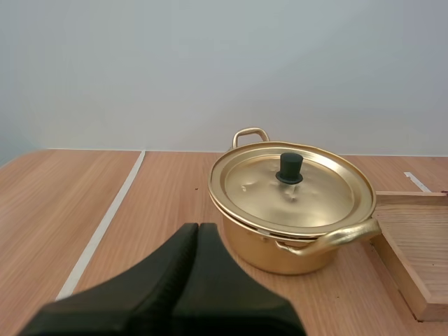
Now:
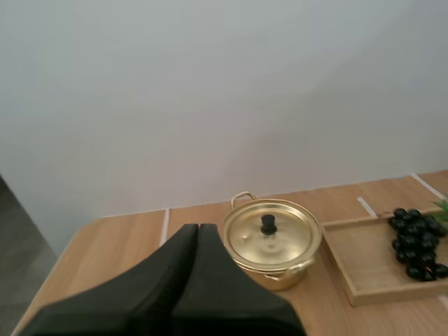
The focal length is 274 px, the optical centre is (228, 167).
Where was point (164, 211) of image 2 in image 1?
[138, 152]
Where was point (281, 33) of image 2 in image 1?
out of view
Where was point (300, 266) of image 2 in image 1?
[348, 232]
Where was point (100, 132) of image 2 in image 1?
[58, 13]
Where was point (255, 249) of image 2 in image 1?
[265, 202]
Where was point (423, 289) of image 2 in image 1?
out of view
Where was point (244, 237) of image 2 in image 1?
[248, 184]
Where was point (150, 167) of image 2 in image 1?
[127, 84]
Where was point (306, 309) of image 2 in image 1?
[337, 312]
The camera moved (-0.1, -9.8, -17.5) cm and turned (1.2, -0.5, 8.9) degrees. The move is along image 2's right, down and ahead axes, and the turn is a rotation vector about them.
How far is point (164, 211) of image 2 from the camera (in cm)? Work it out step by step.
Same point in image 1: (138, 152)
Lens distortion: small
Without the rotation = (138, 152) rotated by (-1.2, 0.5, -8.9) degrees = (140, 172)
Shift in y = 172 - 211 = -39 px
Pixels from centre = 172 - 167 = 5 px
Depth = (focal length · move down - pixels from centre · move ahead) / shift = (274 · (-9.8) - 5 · (-17.5)) / (-39) = (-2685.2 - (-87.5)) / (-39) = -2597.7 / (-39) = 66.6 cm
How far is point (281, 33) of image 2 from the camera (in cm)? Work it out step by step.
Same point in image 1: out of view, so can't triangulate
Estimated depth ≈ 49.0 cm
